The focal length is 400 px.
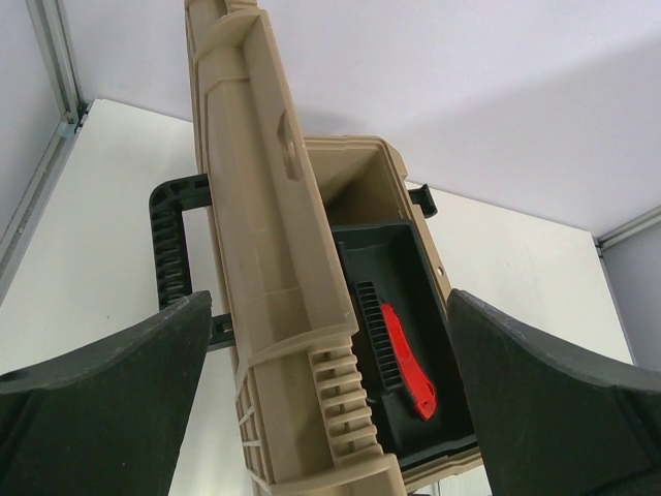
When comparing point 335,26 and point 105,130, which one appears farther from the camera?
point 105,130

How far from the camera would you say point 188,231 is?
2.003 feet

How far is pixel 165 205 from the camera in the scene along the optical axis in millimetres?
245

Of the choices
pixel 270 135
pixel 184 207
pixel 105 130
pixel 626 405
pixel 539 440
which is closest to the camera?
pixel 626 405

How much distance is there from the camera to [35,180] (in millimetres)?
605

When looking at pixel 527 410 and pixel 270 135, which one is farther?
pixel 270 135

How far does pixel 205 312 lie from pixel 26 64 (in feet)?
1.964

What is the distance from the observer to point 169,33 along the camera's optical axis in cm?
55.1

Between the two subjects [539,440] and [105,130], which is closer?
[539,440]

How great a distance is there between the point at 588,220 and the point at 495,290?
344mm

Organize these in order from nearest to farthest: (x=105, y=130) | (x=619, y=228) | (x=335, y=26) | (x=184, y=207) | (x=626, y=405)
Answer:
(x=626, y=405) < (x=184, y=207) < (x=335, y=26) < (x=105, y=130) < (x=619, y=228)

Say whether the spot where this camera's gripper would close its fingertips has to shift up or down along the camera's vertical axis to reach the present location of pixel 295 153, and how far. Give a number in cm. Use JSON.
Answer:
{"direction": "up", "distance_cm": 5.8}

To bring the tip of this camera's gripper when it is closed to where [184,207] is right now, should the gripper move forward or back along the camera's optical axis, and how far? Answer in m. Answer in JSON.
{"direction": "forward", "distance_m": 0.106}

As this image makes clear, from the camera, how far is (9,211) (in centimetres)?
56.1

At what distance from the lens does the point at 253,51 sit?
19.6cm

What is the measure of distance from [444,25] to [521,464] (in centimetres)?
56.5

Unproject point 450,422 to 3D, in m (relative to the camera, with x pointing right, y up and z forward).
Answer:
(0.137, -0.200, 0.471)

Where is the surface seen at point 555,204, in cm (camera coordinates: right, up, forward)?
(48.1, 10.3, 87.3)

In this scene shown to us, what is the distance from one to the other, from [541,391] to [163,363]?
91 millimetres

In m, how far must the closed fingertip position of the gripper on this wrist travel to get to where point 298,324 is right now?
0.016

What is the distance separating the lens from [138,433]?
94mm

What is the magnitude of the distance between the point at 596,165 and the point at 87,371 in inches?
35.32

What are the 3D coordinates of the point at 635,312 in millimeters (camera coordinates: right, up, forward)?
(702, -142, 930)

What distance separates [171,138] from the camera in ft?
2.242

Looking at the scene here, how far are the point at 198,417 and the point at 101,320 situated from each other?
17.8 centimetres

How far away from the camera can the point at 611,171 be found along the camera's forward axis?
2.539 ft

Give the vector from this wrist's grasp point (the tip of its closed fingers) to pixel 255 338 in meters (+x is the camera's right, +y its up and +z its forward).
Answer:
(-0.028, -0.016, 0.005)
